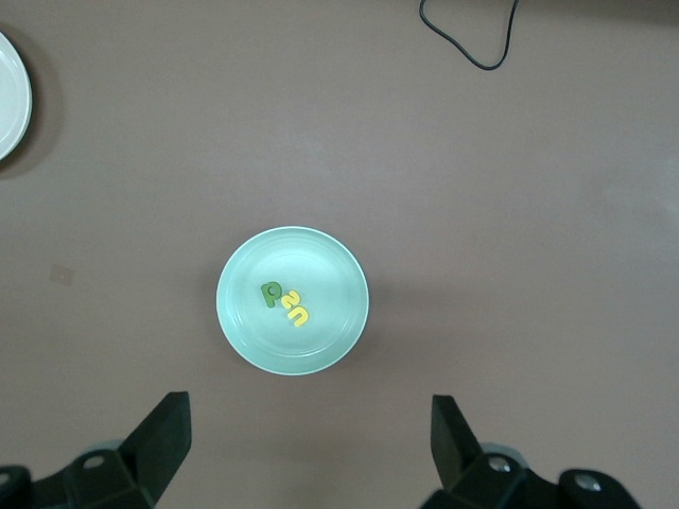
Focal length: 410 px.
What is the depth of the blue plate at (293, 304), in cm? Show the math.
Physical size ≈ 19.8 cm
Edges: (216, 301), (368, 301)
Apparent size = 368 − 216 = 152 px
Depth = focal length × physical size ÷ apparent size = 410 × 19.8 ÷ 152 = 53.4 cm
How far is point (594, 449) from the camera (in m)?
0.60
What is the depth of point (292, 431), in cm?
58.0
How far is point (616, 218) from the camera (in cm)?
56.8
